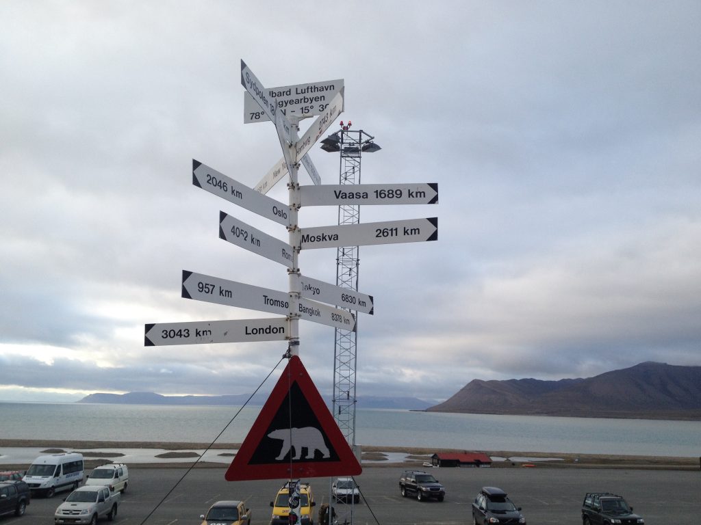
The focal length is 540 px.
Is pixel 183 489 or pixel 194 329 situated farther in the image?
pixel 183 489

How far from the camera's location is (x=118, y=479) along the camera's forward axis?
95.6 ft

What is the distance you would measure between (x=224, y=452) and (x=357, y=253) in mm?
56765

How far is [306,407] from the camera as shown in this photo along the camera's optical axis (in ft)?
16.1

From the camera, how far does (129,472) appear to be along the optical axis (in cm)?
4056

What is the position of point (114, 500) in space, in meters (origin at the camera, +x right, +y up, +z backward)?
(-10.13, -10.21, -23.33)

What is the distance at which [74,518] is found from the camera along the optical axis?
2064 centimetres

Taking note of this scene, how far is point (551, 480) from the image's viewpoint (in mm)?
40000

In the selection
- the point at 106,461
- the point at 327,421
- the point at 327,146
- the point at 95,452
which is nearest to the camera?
the point at 327,421

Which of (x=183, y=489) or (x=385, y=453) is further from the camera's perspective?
(x=385, y=453)

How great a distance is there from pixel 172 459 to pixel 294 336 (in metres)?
54.9

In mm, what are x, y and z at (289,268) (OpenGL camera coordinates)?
(-650, -62, -5828)

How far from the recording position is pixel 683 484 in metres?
38.2

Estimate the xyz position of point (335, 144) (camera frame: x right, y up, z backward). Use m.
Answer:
(-0.57, 4.35, -20.03)

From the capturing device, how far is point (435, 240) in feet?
19.1

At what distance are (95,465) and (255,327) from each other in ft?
155

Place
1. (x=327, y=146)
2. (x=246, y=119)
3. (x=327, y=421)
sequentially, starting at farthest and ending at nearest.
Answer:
(x=327, y=146)
(x=246, y=119)
(x=327, y=421)

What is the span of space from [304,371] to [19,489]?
24257 millimetres

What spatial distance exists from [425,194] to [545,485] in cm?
3661

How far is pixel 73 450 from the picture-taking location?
63031mm

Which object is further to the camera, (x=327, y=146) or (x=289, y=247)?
(x=327, y=146)

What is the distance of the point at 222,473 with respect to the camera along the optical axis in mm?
40656

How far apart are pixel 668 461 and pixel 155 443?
63.2 metres
